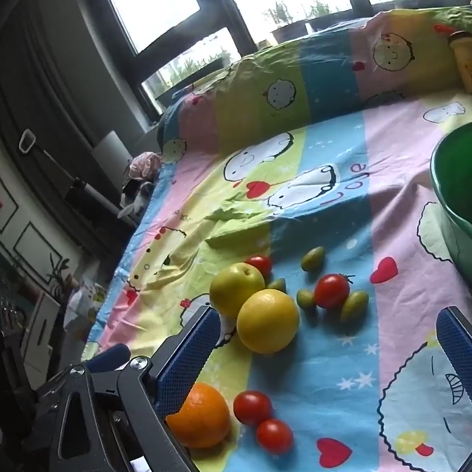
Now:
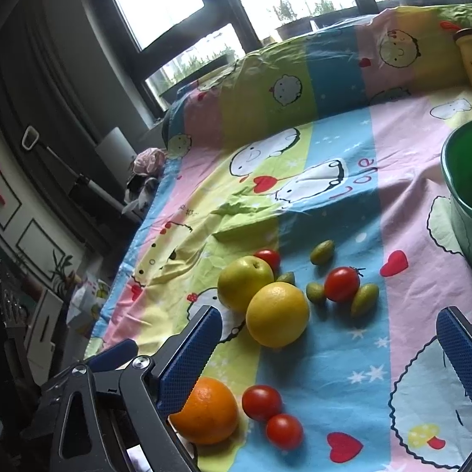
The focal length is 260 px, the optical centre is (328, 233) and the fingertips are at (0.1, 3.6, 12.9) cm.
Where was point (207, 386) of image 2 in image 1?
[199, 392]
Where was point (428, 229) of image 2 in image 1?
[418, 235]
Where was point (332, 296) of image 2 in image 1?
[322, 303]
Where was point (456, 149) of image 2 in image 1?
[446, 155]
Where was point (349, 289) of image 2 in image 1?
[339, 296]
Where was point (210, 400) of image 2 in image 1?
[202, 405]
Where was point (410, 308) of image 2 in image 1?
[399, 314]
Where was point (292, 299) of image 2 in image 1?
[281, 306]
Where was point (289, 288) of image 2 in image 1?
[279, 295]
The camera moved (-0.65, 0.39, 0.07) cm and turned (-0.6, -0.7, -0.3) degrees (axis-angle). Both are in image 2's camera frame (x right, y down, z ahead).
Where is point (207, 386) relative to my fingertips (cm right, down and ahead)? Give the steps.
Same point in image 1: (199, 392)
Lens distortion: too large to triangulate
Depth by eye ≈ 16.5 cm
Right of the camera ≈ -9.7 cm
Down from the camera ≈ 12.3 cm
From the fingertips = (right, down, depth) - fingertips = (-9.7, 12.3, 16.5) - (0.1, 3.6, 12.9) = (-9.8, 8.7, 3.6) cm
Between the fingers? no
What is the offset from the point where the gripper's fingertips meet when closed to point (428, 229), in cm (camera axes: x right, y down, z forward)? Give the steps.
Same point in image 1: (418, 235)
Lens distortion: small
Corrected for the turn = (418, 235) rotated by (0.6, 0.7, 0.3) degrees = (422, 233)
Shift in x = 422 - 428 = -6 px, too small to triangulate
Depth by eye ≈ 21.8 cm
Right of the camera ≈ 8.8 cm
Down from the camera ≈ -0.3 cm
From the fingertips = (right, down, depth) - fingertips = (8.8, -0.3, 21.8) - (0.1, 3.6, 12.9) = (8.7, -3.9, 8.9) cm
Between the fingers? no
